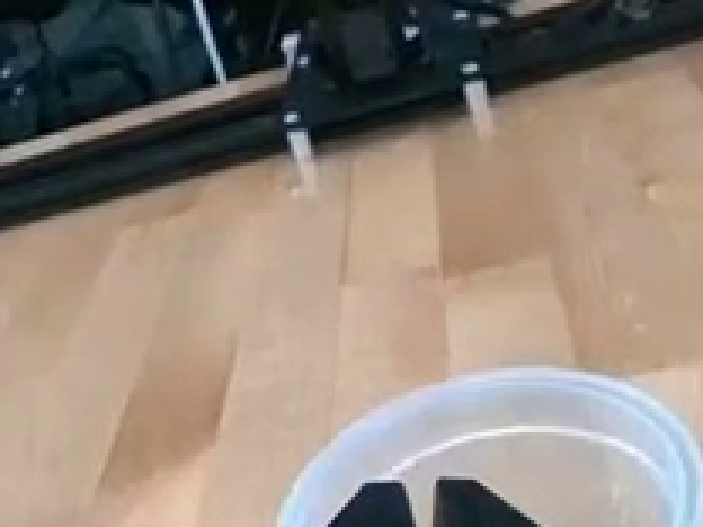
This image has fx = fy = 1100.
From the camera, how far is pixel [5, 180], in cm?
77.4 centimetres
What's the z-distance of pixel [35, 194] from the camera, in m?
0.726 metres
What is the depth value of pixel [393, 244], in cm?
53.7 centimetres
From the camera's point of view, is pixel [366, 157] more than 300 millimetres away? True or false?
true
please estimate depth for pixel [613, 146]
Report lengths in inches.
22.2 inches
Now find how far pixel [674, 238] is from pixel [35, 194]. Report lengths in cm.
43.3 centimetres
